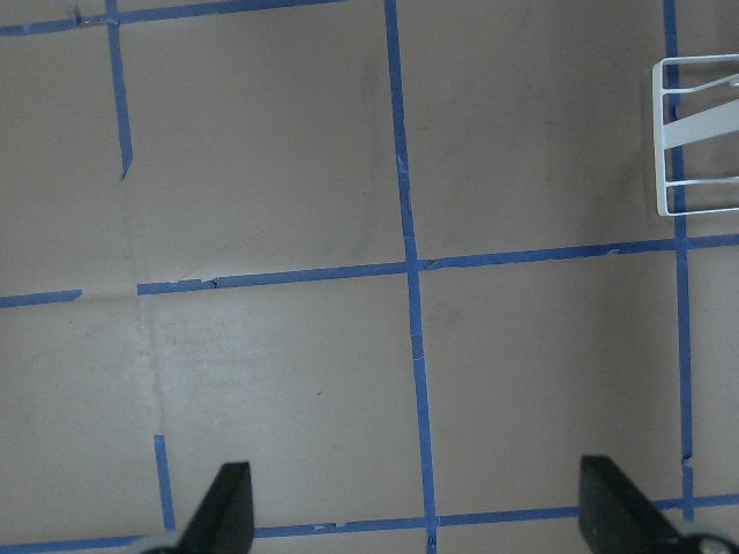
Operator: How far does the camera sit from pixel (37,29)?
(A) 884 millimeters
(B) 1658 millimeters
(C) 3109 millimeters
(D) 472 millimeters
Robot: D
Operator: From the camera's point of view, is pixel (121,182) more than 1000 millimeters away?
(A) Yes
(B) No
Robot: B
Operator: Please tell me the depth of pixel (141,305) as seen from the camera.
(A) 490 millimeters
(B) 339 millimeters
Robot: A
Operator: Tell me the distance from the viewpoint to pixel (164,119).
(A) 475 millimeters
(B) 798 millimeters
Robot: A
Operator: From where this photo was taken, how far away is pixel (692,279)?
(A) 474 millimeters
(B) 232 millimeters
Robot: A
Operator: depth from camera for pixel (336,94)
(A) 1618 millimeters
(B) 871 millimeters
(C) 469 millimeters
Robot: C
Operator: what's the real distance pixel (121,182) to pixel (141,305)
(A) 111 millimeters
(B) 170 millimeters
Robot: A
